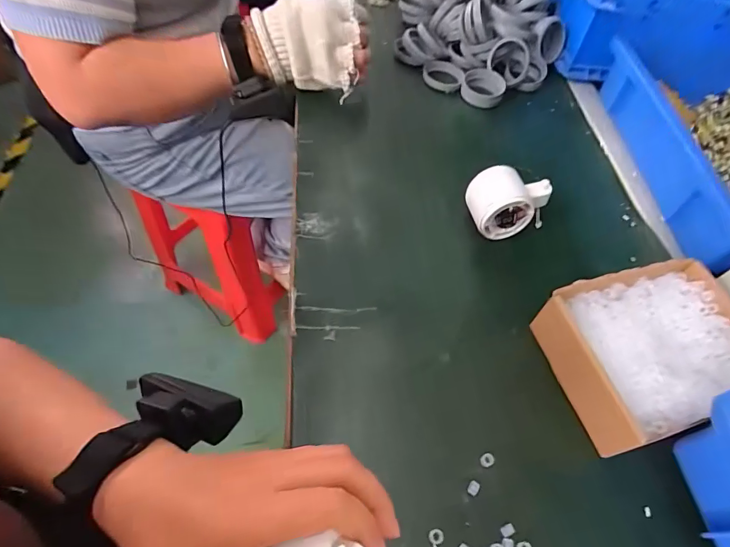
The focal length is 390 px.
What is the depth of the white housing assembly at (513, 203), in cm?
41.0
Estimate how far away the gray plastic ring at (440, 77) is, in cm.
56.7
